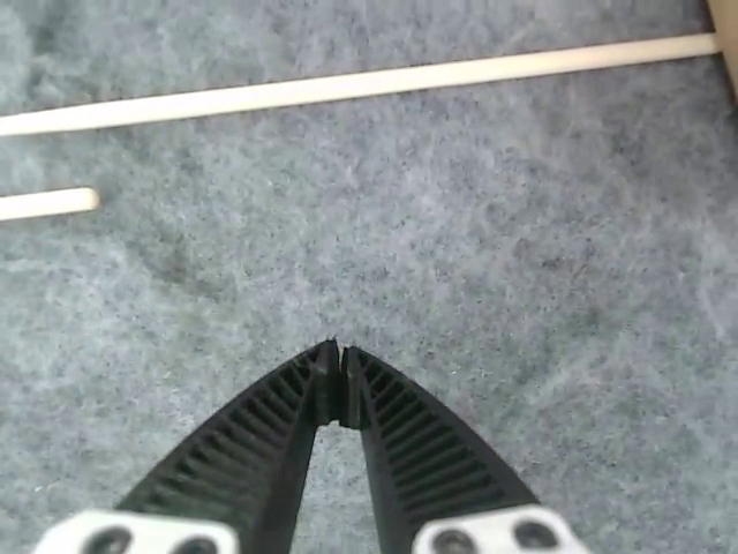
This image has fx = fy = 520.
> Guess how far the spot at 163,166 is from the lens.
5.4 inches.
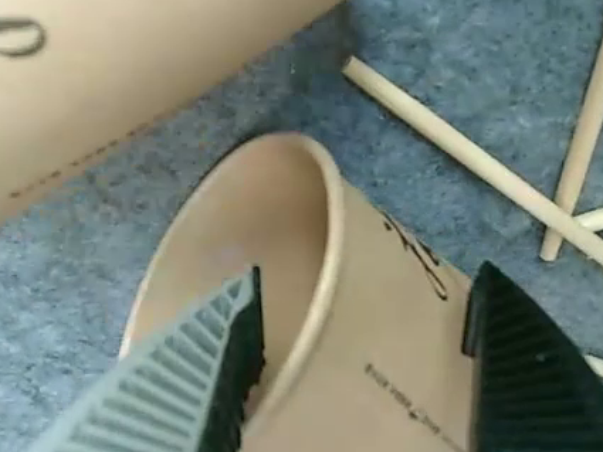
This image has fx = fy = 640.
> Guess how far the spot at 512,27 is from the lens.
5.6 inches.
